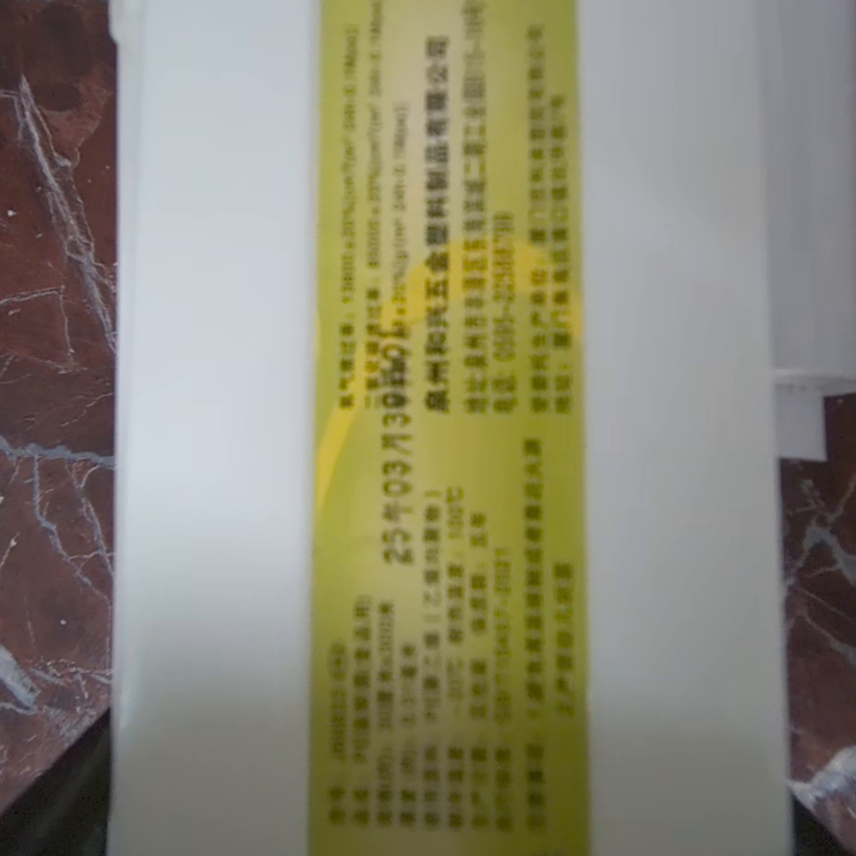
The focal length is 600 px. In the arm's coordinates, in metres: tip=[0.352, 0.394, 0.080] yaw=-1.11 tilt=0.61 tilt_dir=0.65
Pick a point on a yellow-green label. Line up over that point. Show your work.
Yellow-green label: at (451, 727)
Going straight down, the gripper lands at: (402, 730)
Offset right in the image ≈ 0.010 m
Offset up in the image ≈ 0.013 m
Image right, in the arm's axes = (cos(yaw), sin(yaw)) = (cos(-1.11), sin(-1.11)) = (0.445, -0.896)
Image up, in the arm's axes = (-sin(yaw), cos(yaw)) = (0.896, 0.445)
Move = offset right × image right + offset up × image up = 0.010 × (0.445, -0.896) + 0.013 × (0.896, 0.445) = (0.016, -0.003) m
Target = tip + move = (0.352, 0.394) + (0.016, -0.003) = (0.368, 0.391) m
Distance to move = √(0.016² + (-0.003)²) = 0.016 m
Lined up already (within 0.02 m)? 0.016 < 0.02, so yes
